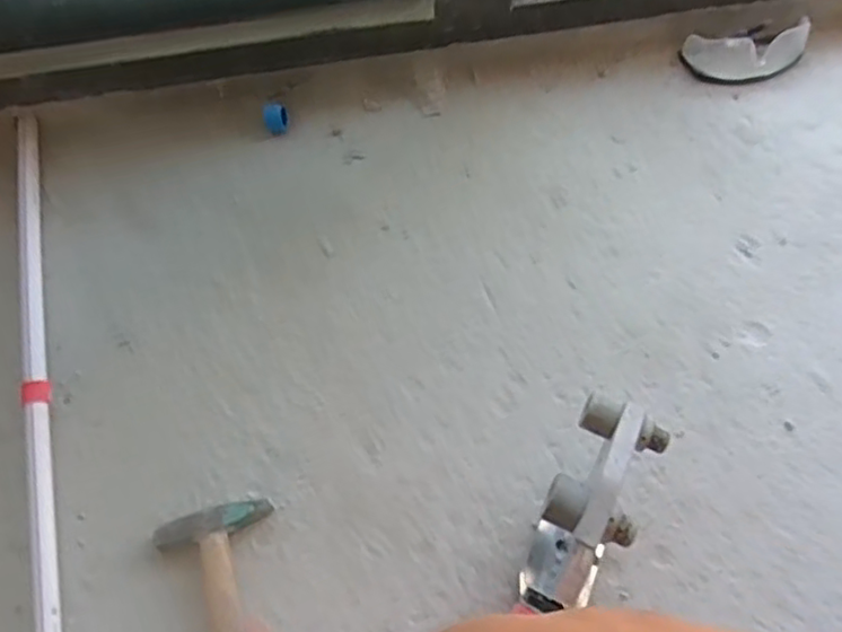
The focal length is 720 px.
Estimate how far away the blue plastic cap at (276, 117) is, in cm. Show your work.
Edges: (275, 102), (275, 135)
True size ≈ 3.8 cm
Size in pixels = 135 - 102 = 33 px
Depth = focal length × true size / size in pixels = 720 × 3.8 / 33 = 82.9 cm
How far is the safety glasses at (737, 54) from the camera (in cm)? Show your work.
Edges: (679, 55), (809, 34)
True size ≈ 15.4 cm
Size in pixels = √((809 - 679)² + (55 - 34)²) = 132 px
Depth = focal length × true size / size in pixels = 720 × 15.4 / 132 = 84.0 cm
